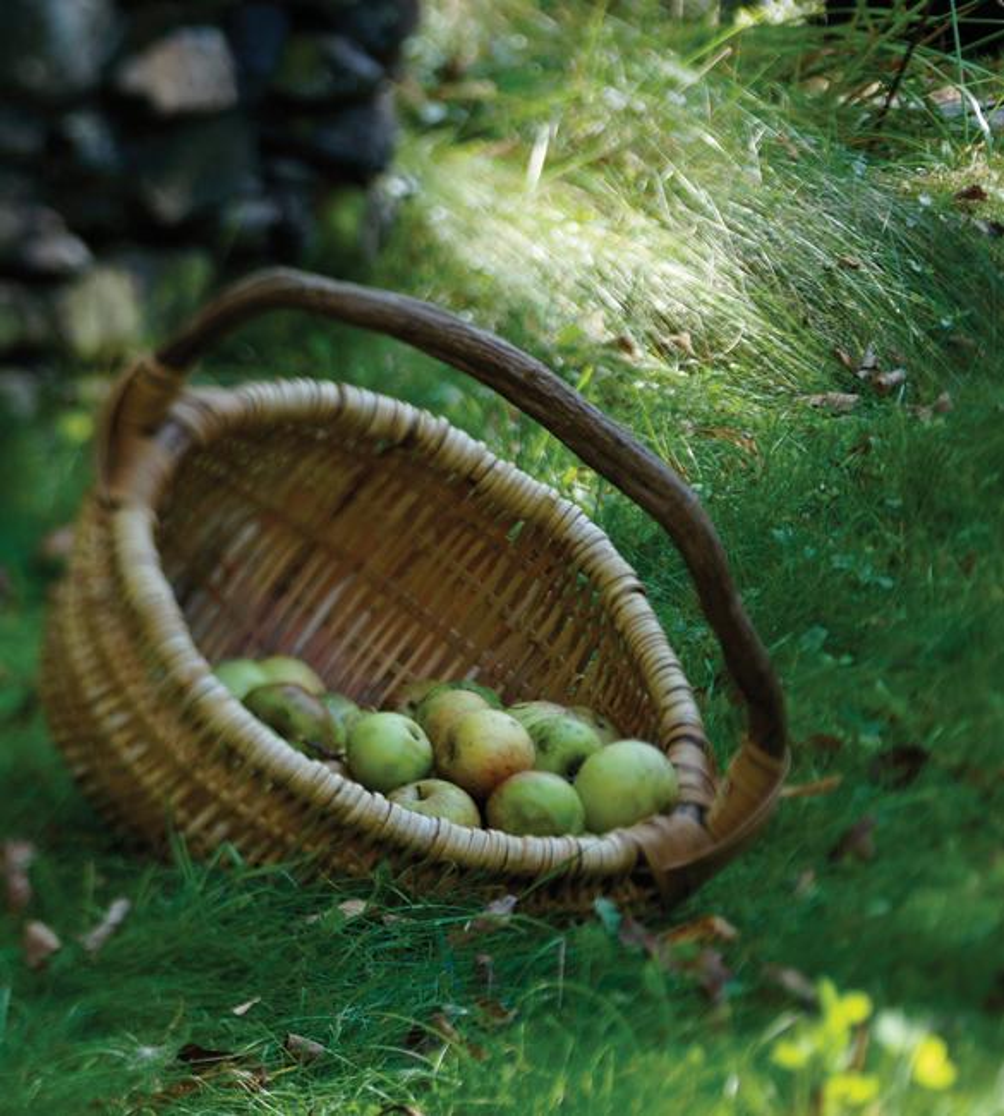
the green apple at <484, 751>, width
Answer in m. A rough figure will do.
0.06 m
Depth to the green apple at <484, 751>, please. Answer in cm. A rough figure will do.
160 cm
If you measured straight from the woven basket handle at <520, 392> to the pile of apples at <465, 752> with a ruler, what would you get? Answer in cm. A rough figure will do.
25 cm
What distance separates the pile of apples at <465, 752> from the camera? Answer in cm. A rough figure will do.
160 cm
